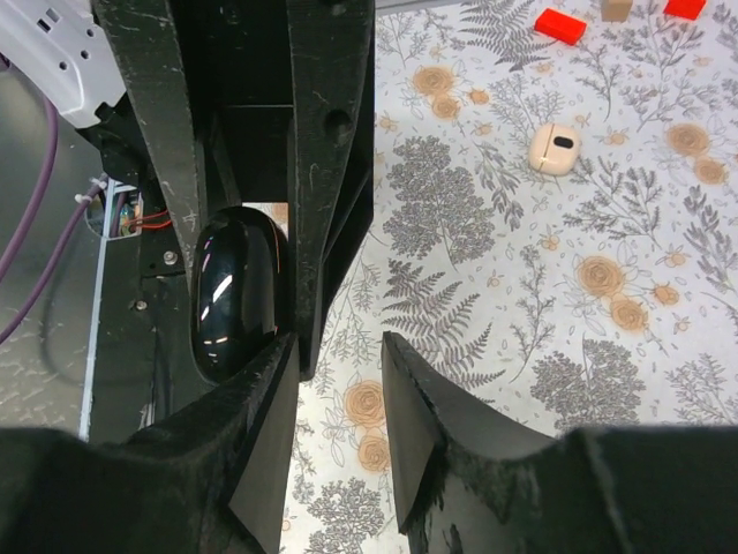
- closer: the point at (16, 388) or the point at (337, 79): the point at (337, 79)
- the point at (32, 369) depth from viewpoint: 45.4 cm
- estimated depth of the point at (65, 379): 44.8 cm
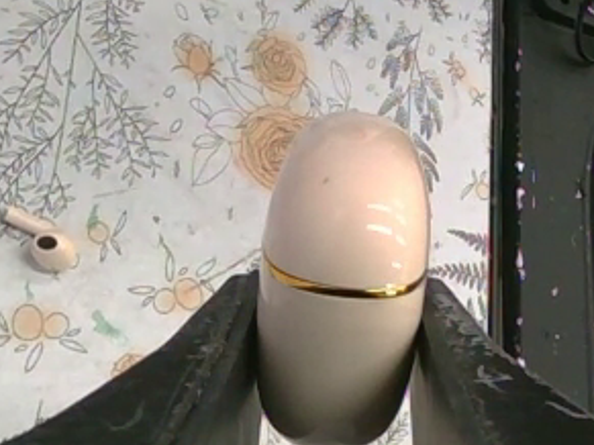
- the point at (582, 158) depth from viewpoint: 45.1 cm
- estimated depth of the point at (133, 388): 9.5 cm
